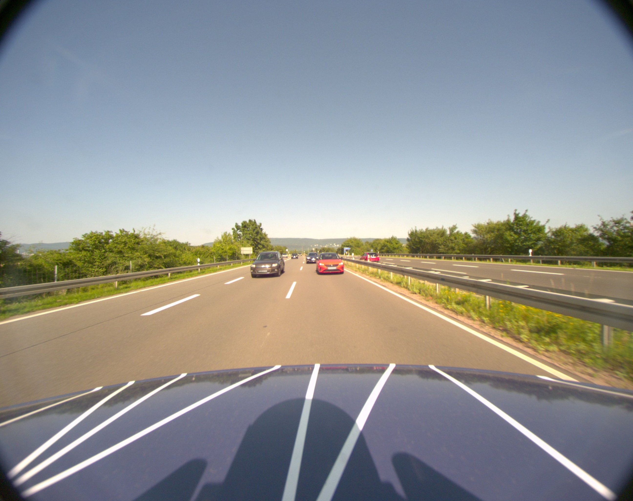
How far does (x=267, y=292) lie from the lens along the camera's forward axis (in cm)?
933

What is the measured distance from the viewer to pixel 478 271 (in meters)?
16.2

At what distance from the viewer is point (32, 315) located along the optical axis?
704cm

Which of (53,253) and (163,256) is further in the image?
(163,256)

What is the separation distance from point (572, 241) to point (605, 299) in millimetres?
17008

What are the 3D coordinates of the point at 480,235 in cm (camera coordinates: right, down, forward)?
(2226, -232, 3033)

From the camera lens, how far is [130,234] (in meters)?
17.1

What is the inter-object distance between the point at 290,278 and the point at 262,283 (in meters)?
2.15

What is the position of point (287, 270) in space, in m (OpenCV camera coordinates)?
(-2.71, 1.58, 20.14)

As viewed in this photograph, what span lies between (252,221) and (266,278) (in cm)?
3791

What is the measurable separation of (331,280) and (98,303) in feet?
33.3

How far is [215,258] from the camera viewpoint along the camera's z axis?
2545 cm

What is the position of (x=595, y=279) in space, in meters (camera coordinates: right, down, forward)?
(13.86, 1.33, 11.09)

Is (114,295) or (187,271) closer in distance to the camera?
(114,295)

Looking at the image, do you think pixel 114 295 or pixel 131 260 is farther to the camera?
pixel 131 260

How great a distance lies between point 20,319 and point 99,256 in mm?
8874

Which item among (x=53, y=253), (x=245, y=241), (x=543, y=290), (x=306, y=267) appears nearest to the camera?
(x=543, y=290)

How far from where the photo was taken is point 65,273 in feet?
35.6

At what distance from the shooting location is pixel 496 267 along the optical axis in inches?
706

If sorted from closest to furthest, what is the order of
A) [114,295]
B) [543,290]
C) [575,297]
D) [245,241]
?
[575,297], [543,290], [114,295], [245,241]

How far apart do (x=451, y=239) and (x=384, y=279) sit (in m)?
29.3

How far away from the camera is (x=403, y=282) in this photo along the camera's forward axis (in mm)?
10307

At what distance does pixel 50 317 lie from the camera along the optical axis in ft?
22.4
